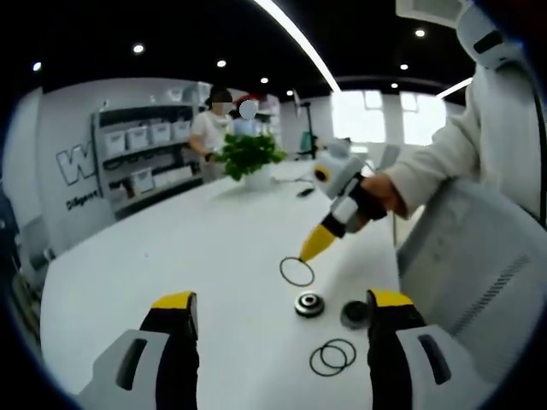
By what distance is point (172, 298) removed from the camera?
0.085m

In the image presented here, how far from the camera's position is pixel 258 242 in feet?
1.448

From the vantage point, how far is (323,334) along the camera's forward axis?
7.55 inches

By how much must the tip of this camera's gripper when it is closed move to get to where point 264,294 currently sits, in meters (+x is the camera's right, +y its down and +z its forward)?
(-0.027, 0.080, 0.161)

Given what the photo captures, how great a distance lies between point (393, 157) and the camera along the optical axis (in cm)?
83.4

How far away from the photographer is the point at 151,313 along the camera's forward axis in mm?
66

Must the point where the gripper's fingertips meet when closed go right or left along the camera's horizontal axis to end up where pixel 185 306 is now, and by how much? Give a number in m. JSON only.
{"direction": "left", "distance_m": 0.055}

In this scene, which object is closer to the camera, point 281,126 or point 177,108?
point 177,108

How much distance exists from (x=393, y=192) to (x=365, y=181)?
0.194 feet

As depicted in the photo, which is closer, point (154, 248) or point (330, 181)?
point (330, 181)

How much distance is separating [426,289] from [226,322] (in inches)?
12.52

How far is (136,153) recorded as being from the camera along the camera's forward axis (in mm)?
1534

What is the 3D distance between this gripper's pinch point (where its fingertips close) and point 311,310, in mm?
136

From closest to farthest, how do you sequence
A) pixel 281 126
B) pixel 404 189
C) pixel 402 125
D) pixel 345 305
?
1. pixel 345 305
2. pixel 404 189
3. pixel 402 125
4. pixel 281 126

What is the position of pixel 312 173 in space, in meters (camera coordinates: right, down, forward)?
(0.223, -0.241, 1.170)

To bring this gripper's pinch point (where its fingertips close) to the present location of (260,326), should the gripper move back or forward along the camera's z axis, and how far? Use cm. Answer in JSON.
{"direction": "forward", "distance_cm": 9.9}

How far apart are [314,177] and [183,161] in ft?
9.492

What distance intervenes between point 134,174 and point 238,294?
2.237 m

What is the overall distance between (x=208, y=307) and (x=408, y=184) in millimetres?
382

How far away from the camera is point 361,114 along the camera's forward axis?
13.386 feet

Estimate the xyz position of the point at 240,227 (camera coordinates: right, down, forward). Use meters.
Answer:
(-0.113, 0.052, 0.531)

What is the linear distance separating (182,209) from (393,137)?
5.110m

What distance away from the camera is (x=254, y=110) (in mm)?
3282

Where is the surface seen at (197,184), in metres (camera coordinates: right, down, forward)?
(-1.368, -0.440, 2.813)

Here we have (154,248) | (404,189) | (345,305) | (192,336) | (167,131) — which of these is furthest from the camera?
(167,131)

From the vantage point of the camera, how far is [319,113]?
15.102ft

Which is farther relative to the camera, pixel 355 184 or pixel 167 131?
pixel 167 131
